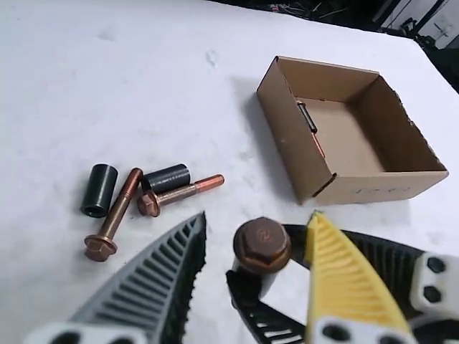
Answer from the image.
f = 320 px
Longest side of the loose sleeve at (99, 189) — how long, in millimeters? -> Maybe 38 mm.
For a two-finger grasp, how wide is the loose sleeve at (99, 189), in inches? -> Close to 0.7 in.
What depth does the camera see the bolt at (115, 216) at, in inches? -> It's about 8.4 in away.
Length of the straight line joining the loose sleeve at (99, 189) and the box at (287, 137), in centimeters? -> Around 17.3 cm.
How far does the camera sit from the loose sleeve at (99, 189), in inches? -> Roughly 8.5 in.
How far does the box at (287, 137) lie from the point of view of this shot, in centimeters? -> About 30.5 cm.
